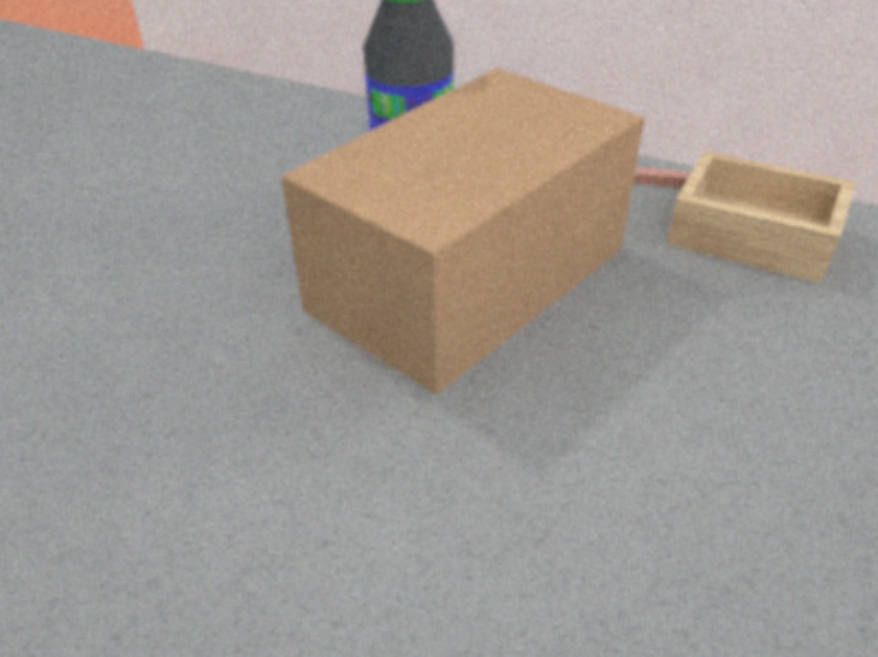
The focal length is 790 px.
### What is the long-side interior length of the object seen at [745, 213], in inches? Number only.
2.8

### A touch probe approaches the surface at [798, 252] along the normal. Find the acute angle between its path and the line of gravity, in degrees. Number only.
90

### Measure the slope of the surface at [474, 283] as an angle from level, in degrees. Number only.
90

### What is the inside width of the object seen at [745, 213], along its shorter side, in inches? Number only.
1.9

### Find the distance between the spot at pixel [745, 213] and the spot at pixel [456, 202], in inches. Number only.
7.1

